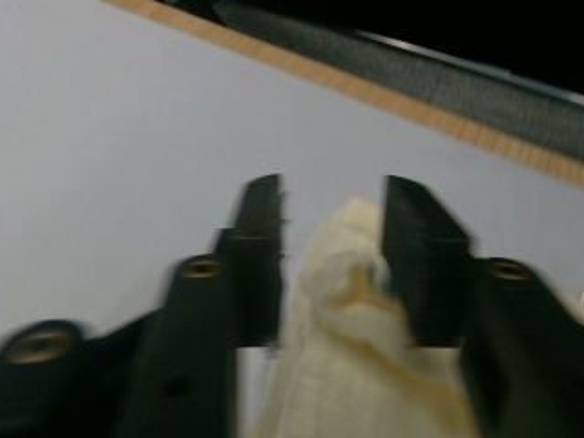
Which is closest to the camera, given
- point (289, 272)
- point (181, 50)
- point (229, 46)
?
point (289, 272)

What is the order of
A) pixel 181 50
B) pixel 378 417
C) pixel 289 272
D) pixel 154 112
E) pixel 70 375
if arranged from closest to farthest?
1. pixel 70 375
2. pixel 378 417
3. pixel 289 272
4. pixel 154 112
5. pixel 181 50

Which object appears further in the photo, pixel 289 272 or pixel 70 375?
pixel 289 272

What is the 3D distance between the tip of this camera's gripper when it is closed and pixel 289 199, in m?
0.060

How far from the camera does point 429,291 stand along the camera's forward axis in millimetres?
75

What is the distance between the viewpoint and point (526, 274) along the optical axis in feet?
0.236

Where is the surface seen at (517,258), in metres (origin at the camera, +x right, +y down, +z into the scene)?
(0.090, 0.016, 0.154)

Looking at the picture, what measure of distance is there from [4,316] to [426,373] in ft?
0.470

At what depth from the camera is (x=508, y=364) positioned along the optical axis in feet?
0.185

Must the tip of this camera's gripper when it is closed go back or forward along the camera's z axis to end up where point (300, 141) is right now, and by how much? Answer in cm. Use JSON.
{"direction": "forward", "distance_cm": 7.5}

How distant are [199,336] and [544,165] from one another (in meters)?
0.188

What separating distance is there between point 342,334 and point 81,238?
10.8 centimetres

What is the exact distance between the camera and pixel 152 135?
18.7 centimetres

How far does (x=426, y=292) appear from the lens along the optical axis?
0.248ft

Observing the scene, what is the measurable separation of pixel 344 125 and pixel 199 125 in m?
0.069

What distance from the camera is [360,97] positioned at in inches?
8.90

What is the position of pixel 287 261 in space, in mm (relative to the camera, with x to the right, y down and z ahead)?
(-2, 16, 153)

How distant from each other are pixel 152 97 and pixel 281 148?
7.3 cm

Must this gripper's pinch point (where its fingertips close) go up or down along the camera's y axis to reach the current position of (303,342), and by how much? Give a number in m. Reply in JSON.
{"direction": "down", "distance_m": 0.038}

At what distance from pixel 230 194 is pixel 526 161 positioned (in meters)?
0.139

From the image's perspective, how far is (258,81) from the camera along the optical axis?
208mm

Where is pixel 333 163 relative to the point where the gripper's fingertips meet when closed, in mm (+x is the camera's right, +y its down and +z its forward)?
(5, -27, 68)

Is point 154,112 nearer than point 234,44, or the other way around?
point 154,112

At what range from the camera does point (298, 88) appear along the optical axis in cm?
20.6

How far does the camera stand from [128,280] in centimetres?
14.9

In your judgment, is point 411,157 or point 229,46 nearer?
point 411,157

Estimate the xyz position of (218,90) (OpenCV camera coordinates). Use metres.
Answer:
(-0.038, -0.066, 0.204)
